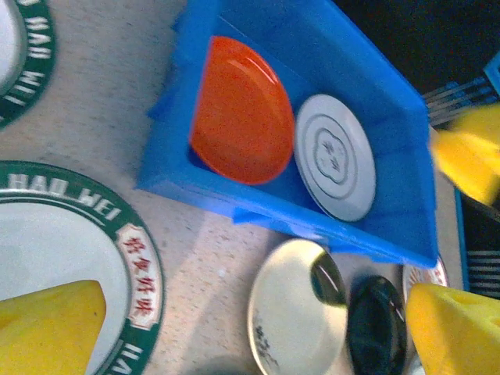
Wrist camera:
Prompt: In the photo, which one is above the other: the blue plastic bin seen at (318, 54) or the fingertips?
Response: In the photo, the blue plastic bin seen at (318, 54) is above the fingertips.

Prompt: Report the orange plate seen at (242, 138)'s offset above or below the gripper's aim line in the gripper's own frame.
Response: The up/down move of the end effector in its own frame that lines it up with the orange plate seen at (242, 138) is 2.6 cm down.

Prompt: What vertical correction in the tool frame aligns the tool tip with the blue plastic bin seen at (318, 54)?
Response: In the end effector's frame, the blue plastic bin's up/down displacement from the approach line is 4.9 cm up.

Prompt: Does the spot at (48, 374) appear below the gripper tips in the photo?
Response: Yep.

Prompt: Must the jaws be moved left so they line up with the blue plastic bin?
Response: nope

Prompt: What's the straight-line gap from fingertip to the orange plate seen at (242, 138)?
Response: Measured from the fingertips, the orange plate seen at (242, 138) is 23.9 cm away.

